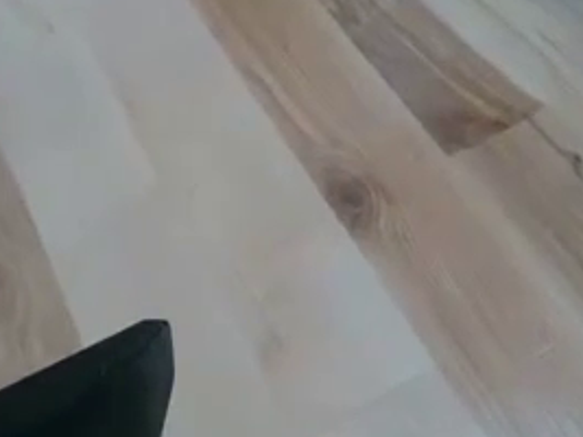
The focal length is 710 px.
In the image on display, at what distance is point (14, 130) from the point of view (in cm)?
26.6

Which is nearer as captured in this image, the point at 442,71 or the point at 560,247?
the point at 560,247

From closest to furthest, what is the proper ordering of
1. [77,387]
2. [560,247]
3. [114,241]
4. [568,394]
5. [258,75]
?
1. [77,387]
2. [568,394]
3. [560,247]
4. [114,241]
5. [258,75]

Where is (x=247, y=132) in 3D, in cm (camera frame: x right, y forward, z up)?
(-1.5, 25.2, 3.0)

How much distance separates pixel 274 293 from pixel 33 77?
0.443 ft

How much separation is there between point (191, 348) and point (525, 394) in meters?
0.10

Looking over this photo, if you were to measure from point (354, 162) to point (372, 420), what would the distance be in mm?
87

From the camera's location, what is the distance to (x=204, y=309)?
217mm

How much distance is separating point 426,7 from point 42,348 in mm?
183

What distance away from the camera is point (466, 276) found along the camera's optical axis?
0.21 metres

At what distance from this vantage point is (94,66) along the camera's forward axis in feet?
0.91

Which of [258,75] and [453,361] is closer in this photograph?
[453,361]

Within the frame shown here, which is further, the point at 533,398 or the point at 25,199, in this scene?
the point at 25,199

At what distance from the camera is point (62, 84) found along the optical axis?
0.28 meters

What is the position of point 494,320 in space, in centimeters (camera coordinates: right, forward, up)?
(5.9, 20.2, -3.0)

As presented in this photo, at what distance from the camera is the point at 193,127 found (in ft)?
0.84

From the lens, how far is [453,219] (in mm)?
222

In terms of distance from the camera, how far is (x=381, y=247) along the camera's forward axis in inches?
8.66

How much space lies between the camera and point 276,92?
26.0 cm

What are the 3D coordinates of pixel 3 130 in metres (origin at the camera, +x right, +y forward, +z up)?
(-0.103, 0.267, 0.032)

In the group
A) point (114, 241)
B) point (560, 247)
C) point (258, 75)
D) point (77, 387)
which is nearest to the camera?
point (77, 387)
